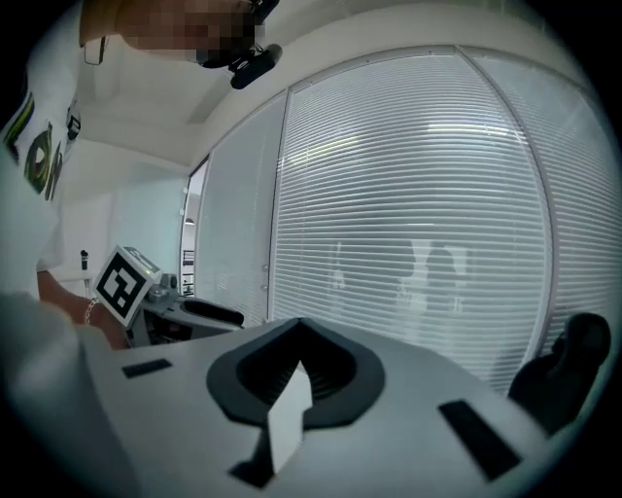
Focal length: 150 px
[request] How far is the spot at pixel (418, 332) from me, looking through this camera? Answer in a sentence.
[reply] The spot at pixel (418, 332) lies at roughly 354 mm from the camera.
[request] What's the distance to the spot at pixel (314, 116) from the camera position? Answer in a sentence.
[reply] Judging by eye, the spot at pixel (314, 116) is 604 mm from the camera.
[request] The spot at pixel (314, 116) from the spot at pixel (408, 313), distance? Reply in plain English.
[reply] Straight-line distance, the spot at pixel (314, 116) to the spot at pixel (408, 313): 942 mm.
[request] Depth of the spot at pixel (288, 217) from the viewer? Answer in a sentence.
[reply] Judging by eye, the spot at pixel (288, 217) is 640 mm from the camera.
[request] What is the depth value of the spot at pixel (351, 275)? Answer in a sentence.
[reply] The z-distance from the camera to the spot at pixel (351, 275) is 481 mm.
